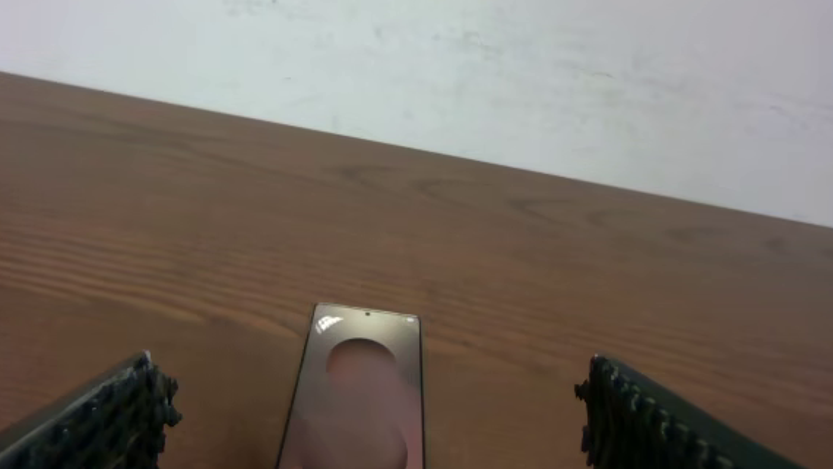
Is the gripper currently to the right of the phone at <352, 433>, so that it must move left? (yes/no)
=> Yes.
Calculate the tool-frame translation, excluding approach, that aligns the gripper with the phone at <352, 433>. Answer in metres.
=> Left 0.019 m, then down 0.156 m.
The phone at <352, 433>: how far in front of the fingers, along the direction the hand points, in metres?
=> Roughly 0.115 m.
